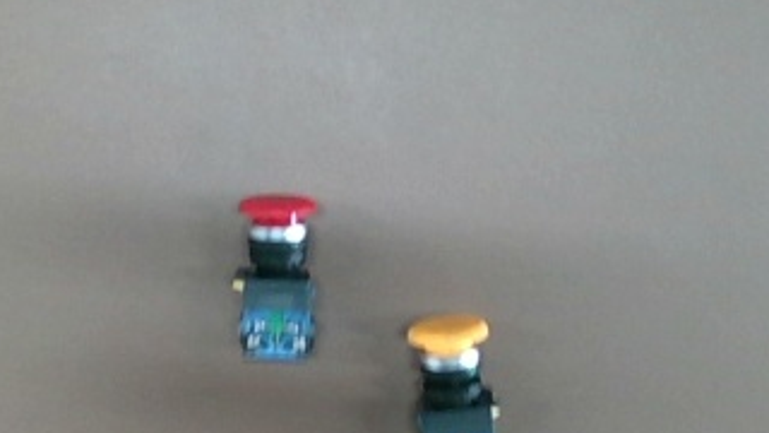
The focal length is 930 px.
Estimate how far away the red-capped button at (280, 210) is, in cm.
44.6
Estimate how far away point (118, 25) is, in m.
0.464
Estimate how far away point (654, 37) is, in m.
0.447
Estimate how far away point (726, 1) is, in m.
0.443
